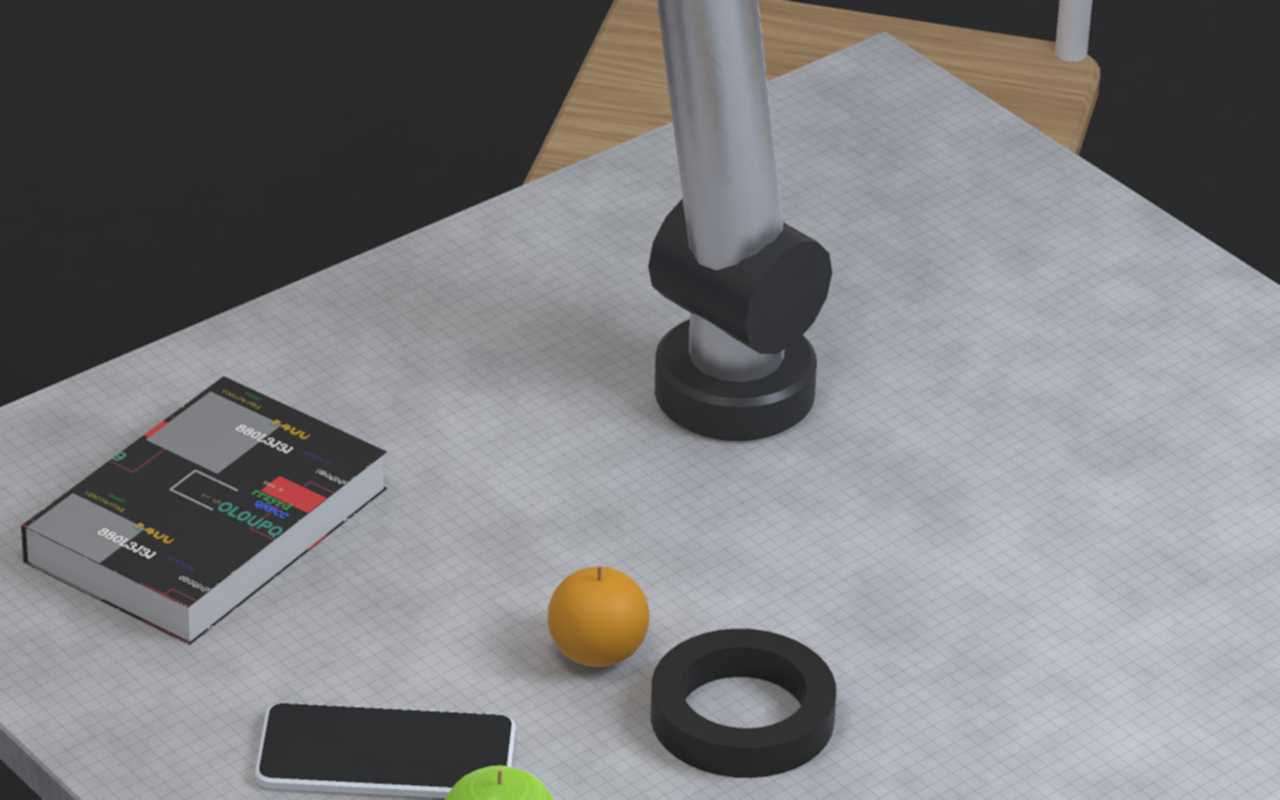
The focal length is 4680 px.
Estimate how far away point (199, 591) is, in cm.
288.5
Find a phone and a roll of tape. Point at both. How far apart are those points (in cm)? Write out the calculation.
Phone: pixel (378, 749), depth ≈ 280.4 cm
Roll of tape: pixel (737, 743), depth ≈ 279.2 cm
Gap in the image plane ≈ 21.5 cm
Depth gap = 280.4 - 279.2 = 1.2 cm
Total distance = √(gap in the image plane² + depth gap²) = √(21.5² + 1.2²) = 21.5 cm
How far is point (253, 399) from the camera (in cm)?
304.6
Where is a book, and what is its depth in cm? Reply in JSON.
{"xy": [204, 509], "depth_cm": 295.1}
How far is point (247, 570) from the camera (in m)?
2.92
